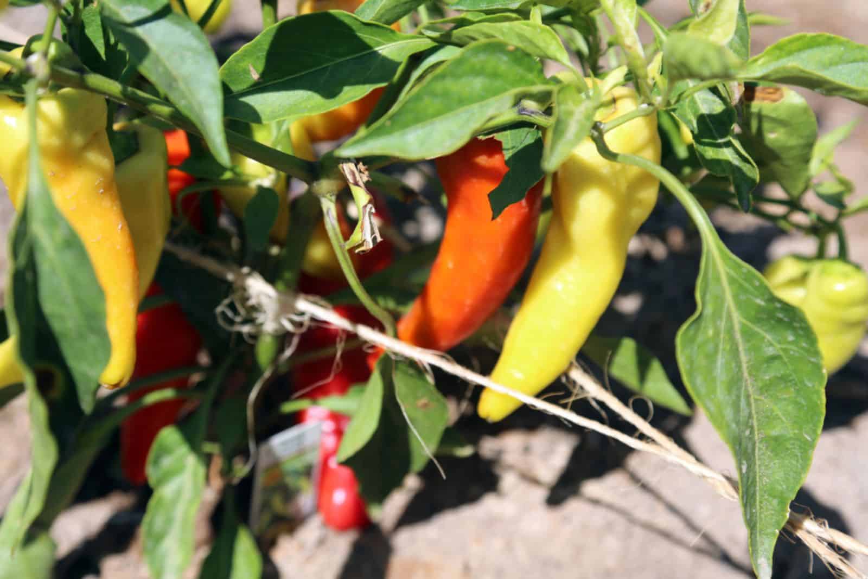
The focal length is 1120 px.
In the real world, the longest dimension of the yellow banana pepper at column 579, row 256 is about 125 millimeters.
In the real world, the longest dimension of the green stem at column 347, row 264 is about 53 millimeters.
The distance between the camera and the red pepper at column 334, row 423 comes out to 545 millimeters.
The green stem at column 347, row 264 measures 3 millimeters across.
